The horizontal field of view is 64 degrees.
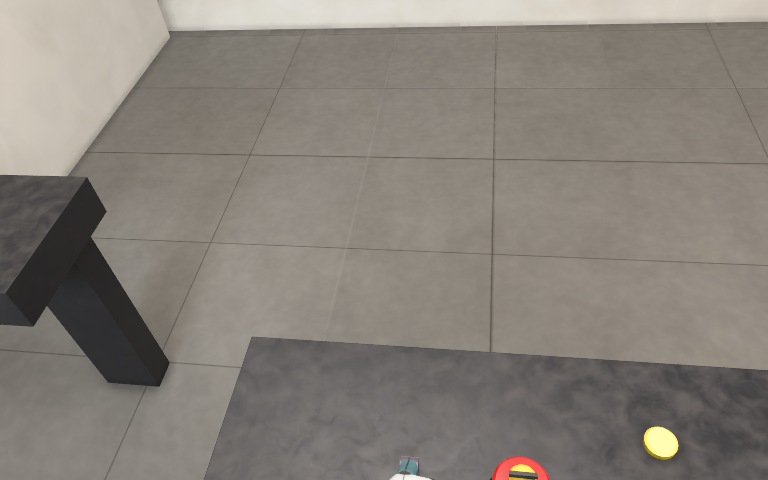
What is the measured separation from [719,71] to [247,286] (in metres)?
2.648

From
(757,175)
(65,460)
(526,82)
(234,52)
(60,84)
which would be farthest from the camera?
(234,52)

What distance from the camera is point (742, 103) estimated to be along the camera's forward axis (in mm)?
2984

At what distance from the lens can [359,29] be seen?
12.593 ft

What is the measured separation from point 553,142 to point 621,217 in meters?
0.557

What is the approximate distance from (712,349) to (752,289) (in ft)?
1.105

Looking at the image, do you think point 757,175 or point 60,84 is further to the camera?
point 60,84

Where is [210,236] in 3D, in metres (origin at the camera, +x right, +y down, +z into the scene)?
(-0.758, -0.015, 2.660)

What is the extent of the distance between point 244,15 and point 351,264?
2222 millimetres

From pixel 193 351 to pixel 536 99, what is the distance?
2087 mm

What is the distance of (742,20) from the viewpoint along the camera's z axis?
3.498 metres

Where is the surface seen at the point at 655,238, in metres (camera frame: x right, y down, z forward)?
(1.085, -0.006, 2.432)

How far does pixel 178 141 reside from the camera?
10.404ft

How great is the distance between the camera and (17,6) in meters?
2.680

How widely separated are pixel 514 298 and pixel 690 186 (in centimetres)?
99.9

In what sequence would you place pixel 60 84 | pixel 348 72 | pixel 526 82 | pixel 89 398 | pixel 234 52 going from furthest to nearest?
pixel 234 52
pixel 348 72
pixel 526 82
pixel 60 84
pixel 89 398

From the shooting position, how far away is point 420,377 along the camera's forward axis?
1127 mm

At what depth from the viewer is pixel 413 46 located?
11.928 feet

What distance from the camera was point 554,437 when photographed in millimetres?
1026

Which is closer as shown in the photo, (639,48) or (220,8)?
(639,48)

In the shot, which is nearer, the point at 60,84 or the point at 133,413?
the point at 133,413

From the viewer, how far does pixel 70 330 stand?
1946mm

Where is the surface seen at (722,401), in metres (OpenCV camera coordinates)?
(0.581, 0.277, 1.044)
